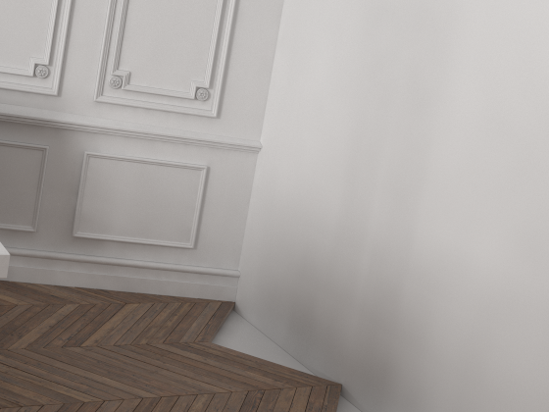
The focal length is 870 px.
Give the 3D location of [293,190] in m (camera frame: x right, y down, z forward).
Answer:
(0.08, -0.07, 3.96)

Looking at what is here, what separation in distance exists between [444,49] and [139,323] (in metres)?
1.75

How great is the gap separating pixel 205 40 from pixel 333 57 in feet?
2.16

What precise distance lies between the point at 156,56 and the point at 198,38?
22 cm

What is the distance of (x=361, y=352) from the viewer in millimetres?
3545

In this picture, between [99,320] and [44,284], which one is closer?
[99,320]

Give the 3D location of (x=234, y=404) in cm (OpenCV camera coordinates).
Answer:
(-15, 71, 327)

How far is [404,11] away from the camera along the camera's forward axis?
3358 mm

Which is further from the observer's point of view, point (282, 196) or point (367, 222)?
point (282, 196)

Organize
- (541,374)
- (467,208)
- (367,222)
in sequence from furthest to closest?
(367,222)
(467,208)
(541,374)

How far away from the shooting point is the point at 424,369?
3247mm

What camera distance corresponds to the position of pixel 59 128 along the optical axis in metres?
3.93

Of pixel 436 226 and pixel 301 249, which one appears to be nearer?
pixel 436 226

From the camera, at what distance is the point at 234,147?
13.7ft

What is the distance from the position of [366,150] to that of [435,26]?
591mm

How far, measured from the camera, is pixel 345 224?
364 cm

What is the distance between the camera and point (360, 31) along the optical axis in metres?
3.58

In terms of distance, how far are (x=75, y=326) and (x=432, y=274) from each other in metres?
1.49

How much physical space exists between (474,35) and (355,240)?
982mm

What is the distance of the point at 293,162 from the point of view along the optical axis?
3969 mm

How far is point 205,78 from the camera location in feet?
13.3

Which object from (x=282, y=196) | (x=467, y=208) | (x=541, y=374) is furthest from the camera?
(x=282, y=196)

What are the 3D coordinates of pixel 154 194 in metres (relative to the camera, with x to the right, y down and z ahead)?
(-0.57, -0.05, 4.13)
